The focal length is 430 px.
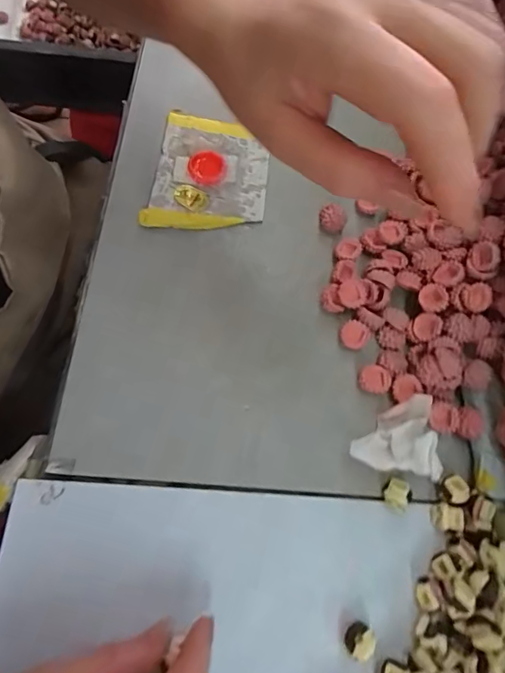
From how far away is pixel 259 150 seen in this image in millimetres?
345

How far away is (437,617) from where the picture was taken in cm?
26.7

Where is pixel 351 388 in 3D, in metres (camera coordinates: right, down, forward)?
(0.068, 0.032, 0.311)

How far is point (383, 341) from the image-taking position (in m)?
0.314

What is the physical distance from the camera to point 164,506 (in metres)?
0.274

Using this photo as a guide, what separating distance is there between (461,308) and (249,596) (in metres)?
0.219

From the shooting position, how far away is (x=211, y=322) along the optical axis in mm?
316

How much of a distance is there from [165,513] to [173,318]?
12.3cm

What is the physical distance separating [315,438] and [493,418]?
117 millimetres

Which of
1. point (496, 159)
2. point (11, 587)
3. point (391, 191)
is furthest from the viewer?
point (496, 159)

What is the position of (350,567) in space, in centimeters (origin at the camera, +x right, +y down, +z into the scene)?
(5.6, 12.8, 27.7)

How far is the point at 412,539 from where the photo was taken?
289 millimetres

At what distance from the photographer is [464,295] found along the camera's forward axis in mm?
297

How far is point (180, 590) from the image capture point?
262 mm

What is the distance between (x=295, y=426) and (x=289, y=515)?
55 mm

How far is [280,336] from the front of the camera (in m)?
0.317

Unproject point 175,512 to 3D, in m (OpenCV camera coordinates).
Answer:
(-0.046, 0.099, 0.274)

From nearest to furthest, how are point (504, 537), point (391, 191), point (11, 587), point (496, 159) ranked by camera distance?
1. point (391, 191)
2. point (11, 587)
3. point (504, 537)
4. point (496, 159)

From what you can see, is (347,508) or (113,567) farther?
(347,508)

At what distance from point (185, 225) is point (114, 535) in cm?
20.7

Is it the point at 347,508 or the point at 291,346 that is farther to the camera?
the point at 291,346

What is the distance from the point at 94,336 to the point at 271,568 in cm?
18.0
